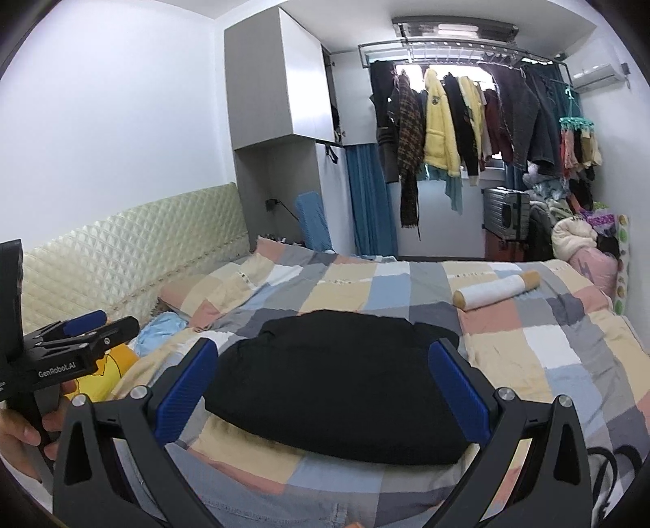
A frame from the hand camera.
- Distance of the spot at pixel column 422, row 451 from the lens? Reply in plain English.
- Looking through the camera, the spot at pixel column 422, row 451 is about 27.9cm away.
- From the camera, how far is the spot at pixel column 431, row 415? Reply in plain English.
- The estimated depth of the spot at pixel column 431, row 415 from the camera is 31.0cm.
- Estimate the real-world distance between the spot at pixel column 428, row 431 and the spot at pixel column 304, row 380. Reply in plain English.
- Straight-line distance, the spot at pixel column 428, row 431 to the spot at pixel column 304, row 380: 22.3cm.
- I need to know which is nearer the camera, the spot at pixel column 405, row 249 or the spot at pixel column 525, row 215. Reply in plain English.
- Out of the spot at pixel column 405, row 249 and the spot at pixel column 525, row 215, closest to the camera is the spot at pixel column 525, row 215.
